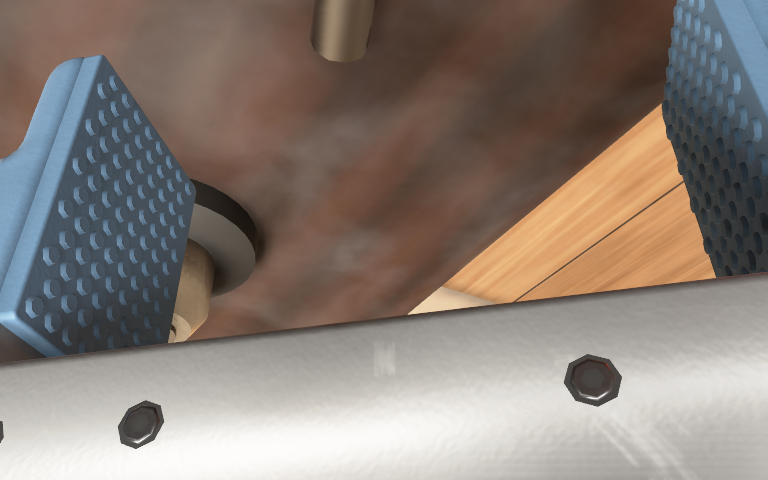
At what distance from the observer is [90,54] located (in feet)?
0.68

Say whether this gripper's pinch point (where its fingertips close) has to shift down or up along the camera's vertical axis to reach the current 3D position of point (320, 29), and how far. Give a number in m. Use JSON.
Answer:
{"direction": "up", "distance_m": 0.027}

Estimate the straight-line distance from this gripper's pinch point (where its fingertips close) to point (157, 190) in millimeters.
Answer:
49

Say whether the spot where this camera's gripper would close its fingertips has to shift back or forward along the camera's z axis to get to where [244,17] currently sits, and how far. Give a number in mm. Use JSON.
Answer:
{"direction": "forward", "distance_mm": 68}

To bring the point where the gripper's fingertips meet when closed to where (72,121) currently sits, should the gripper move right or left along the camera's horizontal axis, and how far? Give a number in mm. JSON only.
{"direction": "left", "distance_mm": 52}

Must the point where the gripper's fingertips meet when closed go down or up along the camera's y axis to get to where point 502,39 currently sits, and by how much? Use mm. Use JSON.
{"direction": "up", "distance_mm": 30}

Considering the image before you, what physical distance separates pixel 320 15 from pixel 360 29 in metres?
0.01

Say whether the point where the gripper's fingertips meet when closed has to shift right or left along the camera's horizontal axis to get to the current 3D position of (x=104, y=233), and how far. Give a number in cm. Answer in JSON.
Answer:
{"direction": "left", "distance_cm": 4.7}

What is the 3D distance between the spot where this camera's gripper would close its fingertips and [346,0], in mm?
56

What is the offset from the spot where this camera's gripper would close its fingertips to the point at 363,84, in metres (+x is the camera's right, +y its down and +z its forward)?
(-0.009, -0.020, 0.088)

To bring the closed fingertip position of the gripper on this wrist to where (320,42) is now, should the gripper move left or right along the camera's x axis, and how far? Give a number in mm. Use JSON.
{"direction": "left", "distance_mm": 19}

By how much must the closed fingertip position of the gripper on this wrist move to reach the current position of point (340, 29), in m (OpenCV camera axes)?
(-0.013, -0.026, 0.053)

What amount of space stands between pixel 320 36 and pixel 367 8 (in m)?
0.01

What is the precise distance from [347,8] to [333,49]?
0.01 meters

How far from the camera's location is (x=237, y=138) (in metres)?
0.23

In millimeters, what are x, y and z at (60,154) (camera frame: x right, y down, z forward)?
(-49, -13, 108)

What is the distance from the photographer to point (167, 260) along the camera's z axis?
0.436ft

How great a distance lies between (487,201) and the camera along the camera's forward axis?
0.866 feet

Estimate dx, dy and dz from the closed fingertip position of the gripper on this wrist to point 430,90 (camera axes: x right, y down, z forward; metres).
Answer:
(0.012, -0.018, 0.091)

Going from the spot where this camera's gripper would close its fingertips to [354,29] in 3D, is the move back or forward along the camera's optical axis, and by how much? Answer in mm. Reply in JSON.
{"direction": "forward", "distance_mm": 53}
